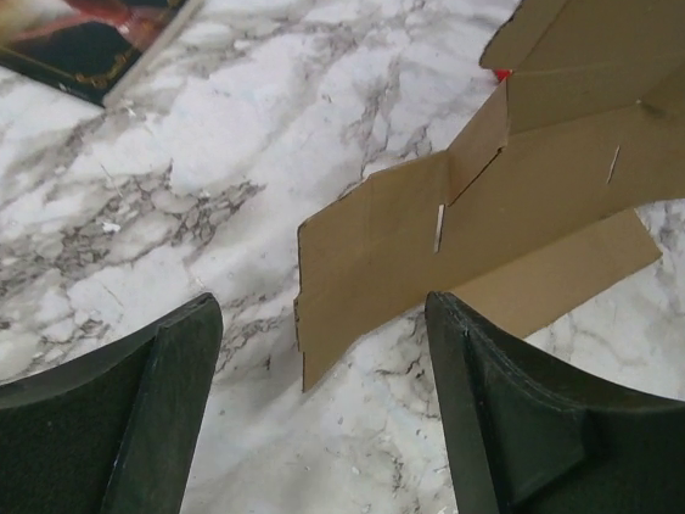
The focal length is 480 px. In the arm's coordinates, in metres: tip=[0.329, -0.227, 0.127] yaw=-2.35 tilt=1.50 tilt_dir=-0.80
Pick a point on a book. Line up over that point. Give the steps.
Book: pixel (76, 17)
Spot straight below the gripper: (270, 405)
Error right in the picture ~ -0.154 m
Error up in the picture ~ 0.237 m
Picture right, in the arm's axes = (cos(yaw), sin(yaw)) = (cos(-2.35), sin(-2.35)) = (-0.703, -0.711)
Picture up, in the arm's axes = (-sin(yaw), cos(yaw)) = (0.711, -0.703)
Move = error right * picture right + error up * picture up = -0.154 * (-0.703, -0.711) + 0.237 * (0.711, -0.703) = (0.277, -0.057) m
New position = tip + move = (0.329, -0.227) + (0.277, -0.057) = (0.606, -0.284) m
Distance to move = sqrt(0.277**2 + (-0.057)**2) = 0.283 m
Lined up to begin with (within 0.02 m)? 0.283 >= 0.02, so no
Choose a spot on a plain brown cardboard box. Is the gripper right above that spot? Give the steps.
Plain brown cardboard box: pixel (600, 128)
Spot straight below the gripper: (270, 405)
Error right in the picture ~ 0.166 m
Error up in the picture ~ 0.143 m
Picture right, in the arm's axes = (cos(yaw), sin(yaw)) = (cos(-2.35), sin(-2.35)) = (-0.703, -0.711)
Picture up, in the arm's axes = (-sin(yaw), cos(yaw)) = (0.711, -0.703)
Move = error right * picture right + error up * picture up = 0.166 * (-0.703, -0.711) + 0.143 * (0.711, -0.703) = (-0.015, -0.219) m
New position = tip + move = (0.329, -0.227) + (-0.015, -0.219) = (0.314, -0.446) m
Distance to move = sqrt((-0.015)**2 + (-0.219)**2) = 0.220 m
Lined up (within 0.02 m)? 0.220 >= 0.02, so no
